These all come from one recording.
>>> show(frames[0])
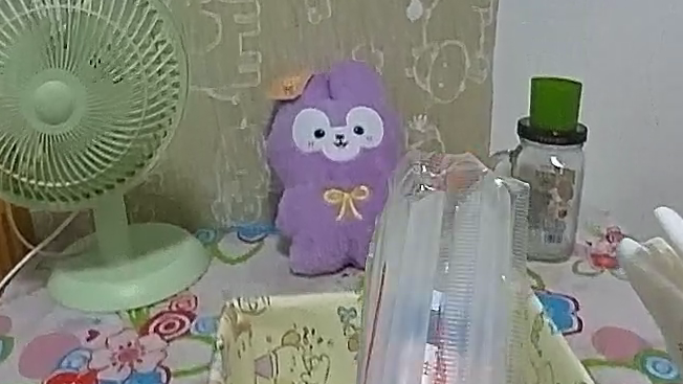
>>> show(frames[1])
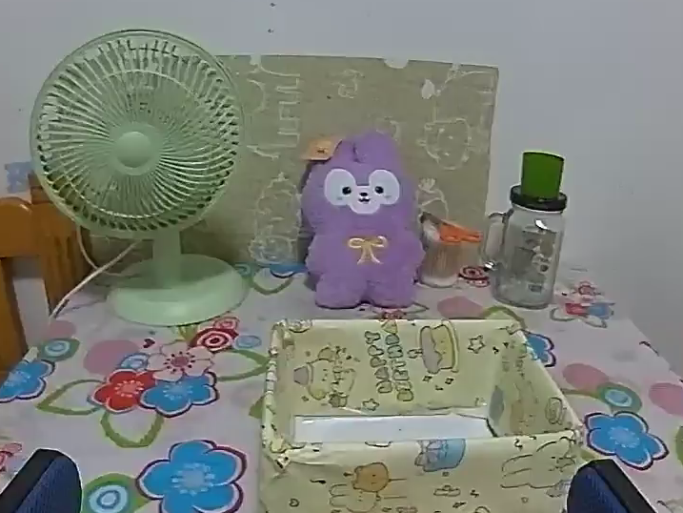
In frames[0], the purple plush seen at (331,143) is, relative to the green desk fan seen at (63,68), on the right.
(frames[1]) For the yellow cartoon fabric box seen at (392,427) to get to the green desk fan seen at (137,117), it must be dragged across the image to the left.
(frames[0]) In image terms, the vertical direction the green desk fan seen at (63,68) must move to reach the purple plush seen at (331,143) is down.
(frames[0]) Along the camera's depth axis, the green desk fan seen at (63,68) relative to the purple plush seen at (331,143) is closer.
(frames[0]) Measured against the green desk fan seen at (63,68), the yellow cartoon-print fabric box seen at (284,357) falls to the right in the image.
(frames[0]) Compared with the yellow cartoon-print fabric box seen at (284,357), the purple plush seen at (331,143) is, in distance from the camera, farther.
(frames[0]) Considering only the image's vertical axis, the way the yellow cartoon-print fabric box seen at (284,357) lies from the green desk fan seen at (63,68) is down.
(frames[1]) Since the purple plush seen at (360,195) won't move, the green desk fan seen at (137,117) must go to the right in the image to meet it.
